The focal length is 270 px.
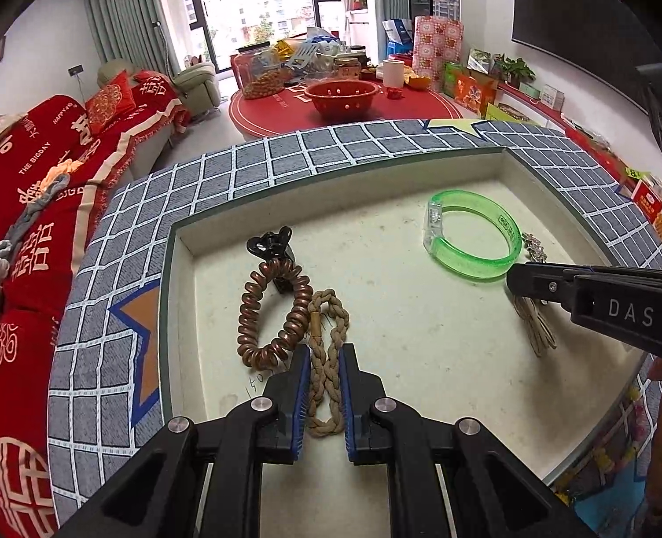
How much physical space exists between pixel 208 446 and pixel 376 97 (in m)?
0.862

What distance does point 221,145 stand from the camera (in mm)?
1525

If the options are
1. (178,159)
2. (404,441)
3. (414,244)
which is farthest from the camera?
(178,159)

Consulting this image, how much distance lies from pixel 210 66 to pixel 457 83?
2127mm

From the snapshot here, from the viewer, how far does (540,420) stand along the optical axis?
0.096 metres

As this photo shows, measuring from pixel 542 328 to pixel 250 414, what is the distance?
161 mm

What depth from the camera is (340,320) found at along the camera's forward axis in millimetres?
141

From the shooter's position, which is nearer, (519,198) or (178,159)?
(519,198)

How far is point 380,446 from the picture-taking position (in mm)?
62

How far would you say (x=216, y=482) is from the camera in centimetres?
4.3

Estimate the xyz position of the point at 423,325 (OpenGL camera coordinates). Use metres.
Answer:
(0.050, -0.030, -0.139)

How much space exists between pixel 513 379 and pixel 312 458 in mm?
111

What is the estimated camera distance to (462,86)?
1.656 m

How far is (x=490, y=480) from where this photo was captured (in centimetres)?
4.1

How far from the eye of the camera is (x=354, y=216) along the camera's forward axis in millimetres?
193

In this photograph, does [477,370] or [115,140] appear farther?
[115,140]

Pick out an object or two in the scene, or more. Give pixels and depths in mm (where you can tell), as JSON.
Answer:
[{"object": "coiled brown spiral band", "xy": [251, 316]}, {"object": "grey checked cloth", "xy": [115, 299], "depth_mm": 172}, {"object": "shallow cream tray", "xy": [393, 167], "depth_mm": 185}, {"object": "thin pale string bracelet", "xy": [536, 329]}]

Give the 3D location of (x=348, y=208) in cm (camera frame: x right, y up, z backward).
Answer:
(1.3, 4.4, -19.6)
